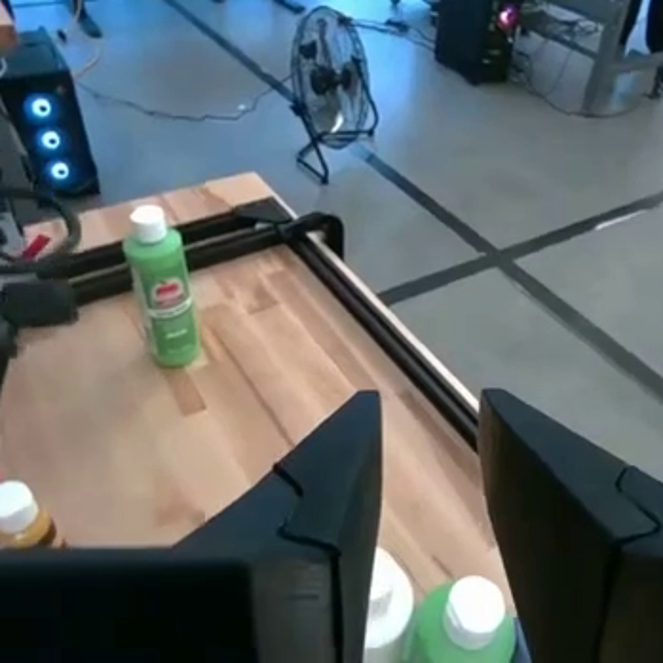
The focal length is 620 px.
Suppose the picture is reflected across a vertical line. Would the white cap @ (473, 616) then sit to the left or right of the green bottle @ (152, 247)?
left
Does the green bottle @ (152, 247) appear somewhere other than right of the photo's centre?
yes
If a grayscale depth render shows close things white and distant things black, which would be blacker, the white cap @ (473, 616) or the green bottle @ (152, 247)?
the green bottle
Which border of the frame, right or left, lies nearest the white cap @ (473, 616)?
right
